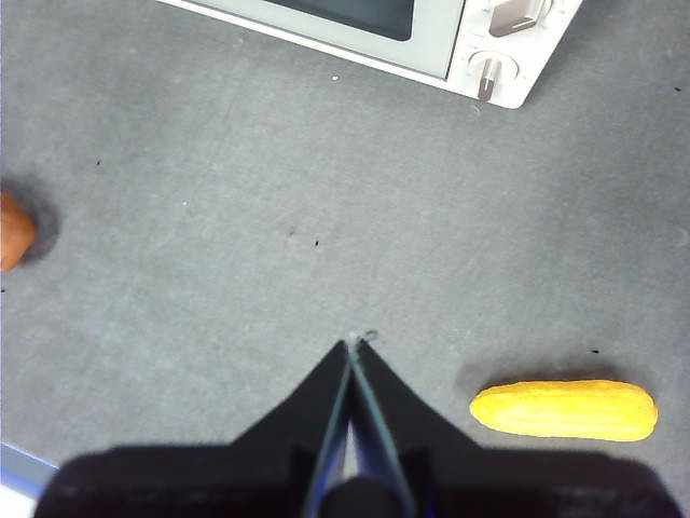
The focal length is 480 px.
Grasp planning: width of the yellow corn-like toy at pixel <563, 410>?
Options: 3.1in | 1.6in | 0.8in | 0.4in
1.6in
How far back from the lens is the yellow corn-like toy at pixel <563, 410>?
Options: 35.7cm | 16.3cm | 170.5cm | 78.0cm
35.7cm
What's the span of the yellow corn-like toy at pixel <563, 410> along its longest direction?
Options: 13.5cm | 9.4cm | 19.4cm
13.5cm
